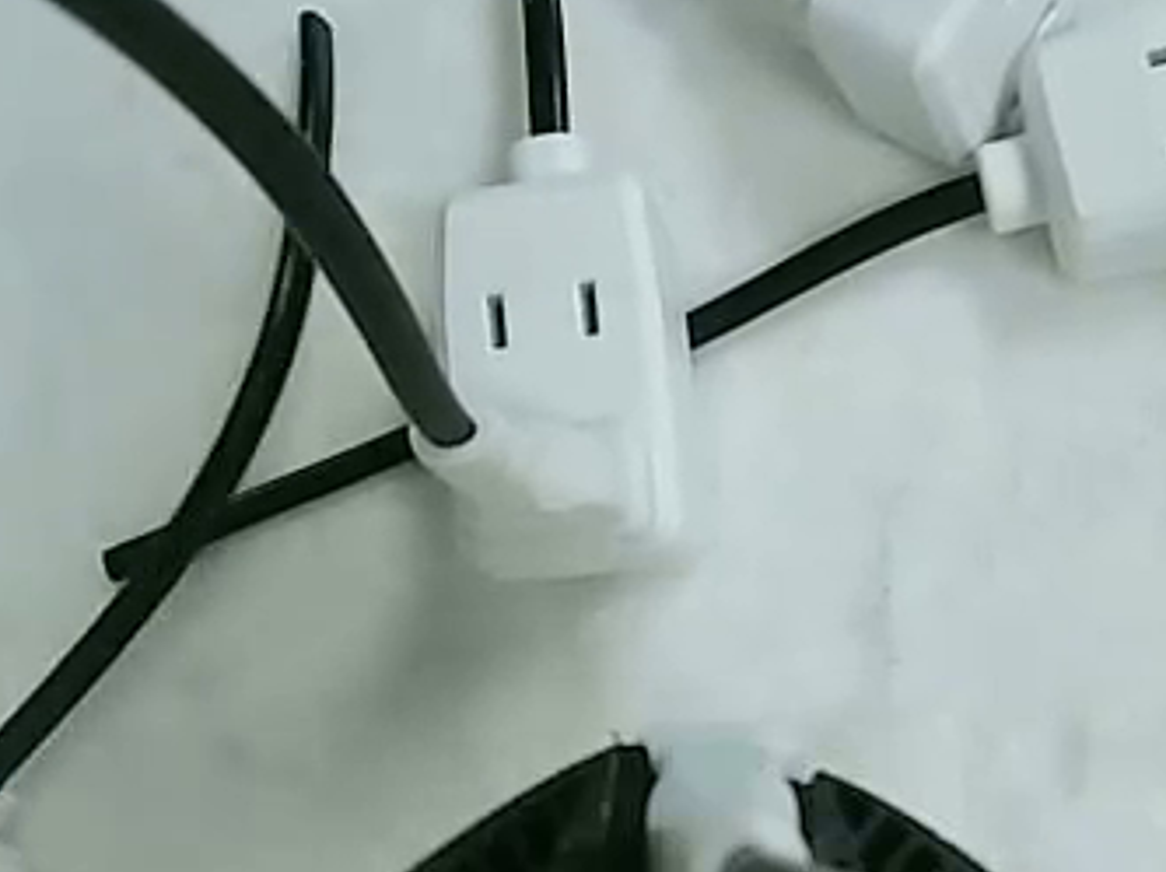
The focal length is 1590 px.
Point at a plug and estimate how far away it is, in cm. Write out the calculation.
Position in the image: (568, 355)
Edge pixels: (547, 137), (557, 575)
Apparent size = sqrt((557 - 547)^2 + (575 - 137)^2) = 438 px
Physical size: about 5.7 cm
Distance from the camera = focal length * physical size / apparent size = 1590 * 5.7 / 438 = 20.7 cm
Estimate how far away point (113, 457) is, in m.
0.233
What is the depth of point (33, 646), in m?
0.231
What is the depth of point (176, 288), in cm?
23.6
